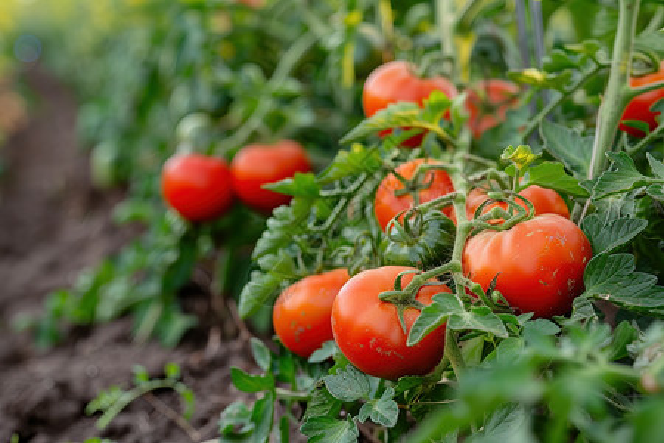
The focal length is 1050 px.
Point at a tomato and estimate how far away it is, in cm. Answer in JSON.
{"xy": [531, 263], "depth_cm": 61.4}
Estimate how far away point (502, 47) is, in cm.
99.0
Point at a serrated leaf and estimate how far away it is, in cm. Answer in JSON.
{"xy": [611, 232], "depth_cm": 62.9}
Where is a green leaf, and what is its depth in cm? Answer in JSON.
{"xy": [403, 117], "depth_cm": 74.8}
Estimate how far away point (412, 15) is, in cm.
108.7
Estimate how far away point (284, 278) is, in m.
0.725
